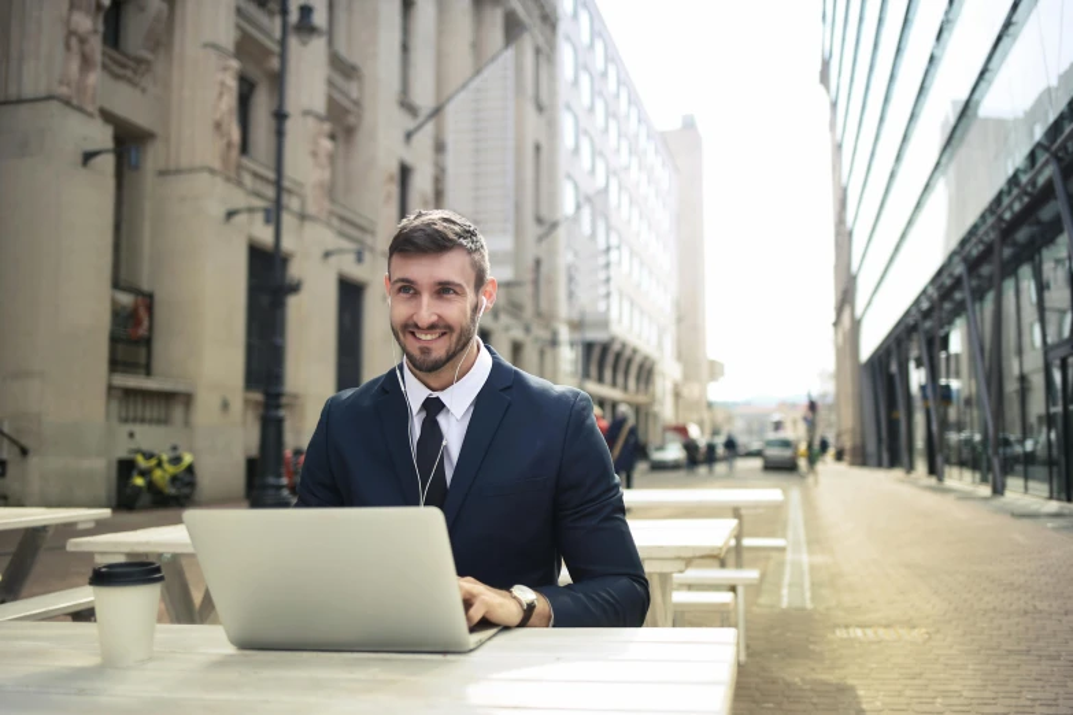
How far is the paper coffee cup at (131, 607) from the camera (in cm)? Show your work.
Edge pixels: (126, 561), (126, 666)
Real size ≈ 19.2 cm
Size in the image = 666 − 561 = 105 px
Focal length ≈ 960 px
Distance from the camera = focal length × real size / size in the image = 960 × 19.2 / 105 = 175.5 cm
